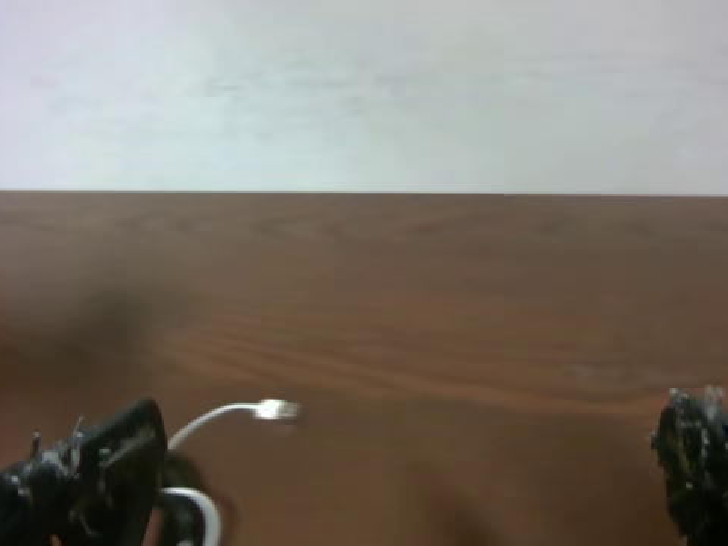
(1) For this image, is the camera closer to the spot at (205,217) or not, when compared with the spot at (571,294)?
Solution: no
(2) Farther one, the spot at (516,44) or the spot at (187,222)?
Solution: the spot at (187,222)
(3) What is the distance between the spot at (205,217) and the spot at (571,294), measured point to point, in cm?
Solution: about 45.2 centimetres
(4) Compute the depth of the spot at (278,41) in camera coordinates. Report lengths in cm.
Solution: about 58.3 centimetres
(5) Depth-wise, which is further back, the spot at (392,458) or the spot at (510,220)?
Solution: the spot at (510,220)
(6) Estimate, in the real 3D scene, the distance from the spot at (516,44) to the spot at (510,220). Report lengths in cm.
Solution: about 18.7 centimetres
